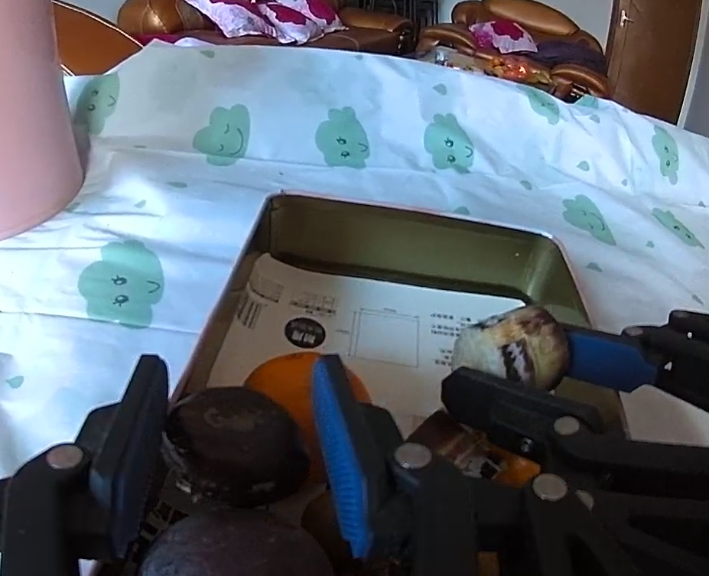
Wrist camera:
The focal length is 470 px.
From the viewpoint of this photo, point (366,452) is 8.6 cm away.
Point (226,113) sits 34.6 cm from the camera.
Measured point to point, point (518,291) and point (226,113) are 25.8 cm apart.
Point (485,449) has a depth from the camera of 14.2 cm.
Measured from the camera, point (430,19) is 384.2 cm away.
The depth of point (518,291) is 24.8 cm.
